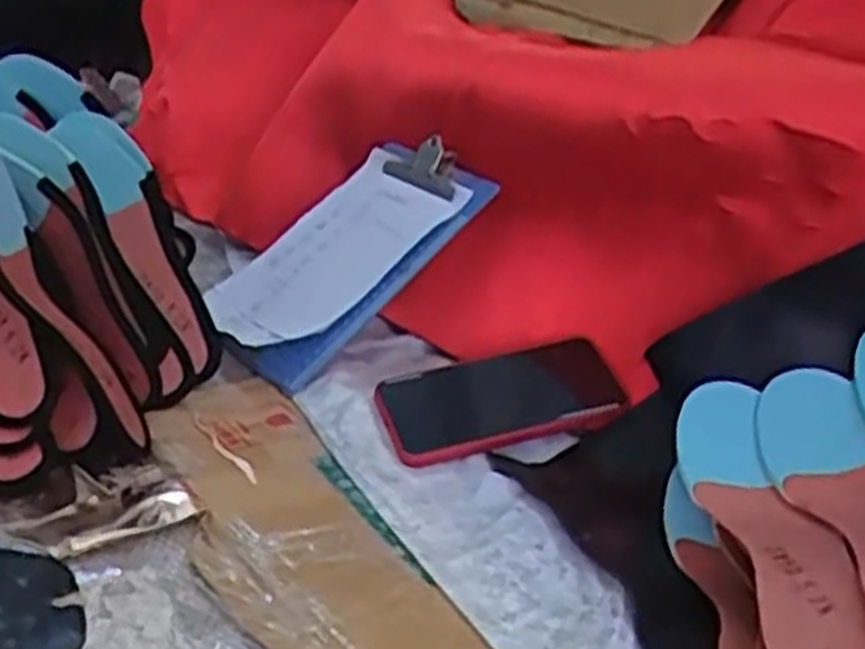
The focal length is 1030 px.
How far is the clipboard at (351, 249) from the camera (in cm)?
79.4
